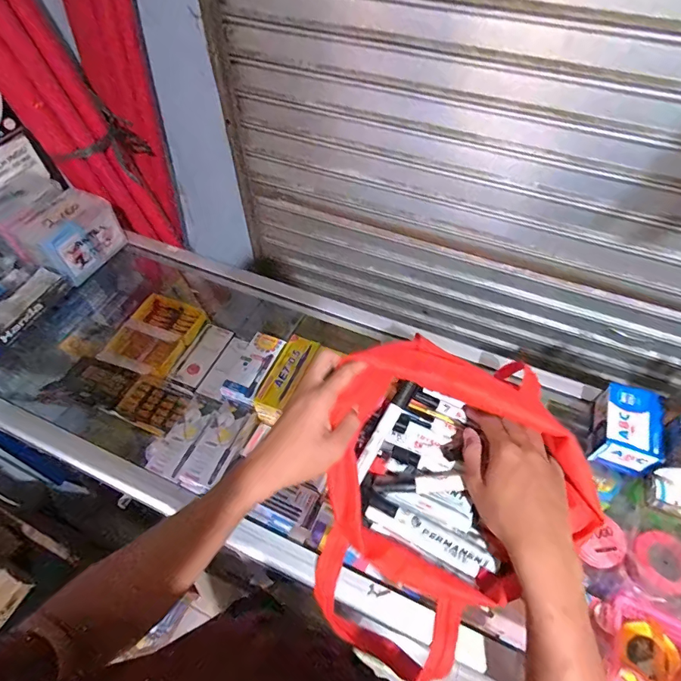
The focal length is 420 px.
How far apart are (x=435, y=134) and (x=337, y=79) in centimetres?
21.1

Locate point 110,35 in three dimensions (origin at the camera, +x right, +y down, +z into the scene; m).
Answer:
(-0.449, -0.593, 0.819)

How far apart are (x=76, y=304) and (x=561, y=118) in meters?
0.942

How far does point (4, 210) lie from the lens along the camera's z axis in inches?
26.35

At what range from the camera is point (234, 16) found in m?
0.721

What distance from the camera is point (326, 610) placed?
439mm

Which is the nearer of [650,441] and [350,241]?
[650,441]

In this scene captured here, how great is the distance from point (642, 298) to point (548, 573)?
706 mm

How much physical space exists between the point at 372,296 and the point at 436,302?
17.9cm

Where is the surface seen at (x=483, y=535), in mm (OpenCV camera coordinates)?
(147, 200, 430)

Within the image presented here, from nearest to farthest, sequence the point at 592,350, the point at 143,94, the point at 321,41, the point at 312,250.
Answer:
1. the point at 321,41
2. the point at 143,94
3. the point at 592,350
4. the point at 312,250

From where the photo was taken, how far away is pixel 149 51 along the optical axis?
920mm

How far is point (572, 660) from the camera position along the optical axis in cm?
30.6

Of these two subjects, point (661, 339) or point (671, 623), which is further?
point (661, 339)

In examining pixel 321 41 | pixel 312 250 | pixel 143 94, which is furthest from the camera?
pixel 312 250

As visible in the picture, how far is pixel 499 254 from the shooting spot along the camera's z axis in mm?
895

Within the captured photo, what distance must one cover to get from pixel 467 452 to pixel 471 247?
1.967 ft

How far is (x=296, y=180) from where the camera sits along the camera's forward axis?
0.959m

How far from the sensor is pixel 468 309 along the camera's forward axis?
104.3 centimetres

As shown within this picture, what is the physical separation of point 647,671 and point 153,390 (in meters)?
0.873

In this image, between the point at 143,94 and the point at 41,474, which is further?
the point at 41,474

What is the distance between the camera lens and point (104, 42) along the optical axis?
814 millimetres

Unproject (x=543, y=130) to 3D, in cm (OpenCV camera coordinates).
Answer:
(32.8, -33.9, 67.8)
